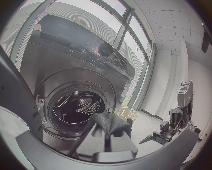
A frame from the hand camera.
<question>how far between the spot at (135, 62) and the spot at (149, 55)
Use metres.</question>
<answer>1.125 m</answer>
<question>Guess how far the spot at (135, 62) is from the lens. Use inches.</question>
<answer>57.6 in</answer>
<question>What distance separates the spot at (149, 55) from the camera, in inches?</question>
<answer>71.1 in</answer>
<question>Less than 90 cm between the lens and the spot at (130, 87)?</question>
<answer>no</answer>
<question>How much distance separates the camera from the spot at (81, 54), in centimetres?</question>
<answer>17.6 cm</answer>
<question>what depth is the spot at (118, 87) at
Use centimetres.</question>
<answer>33.9 cm</answer>
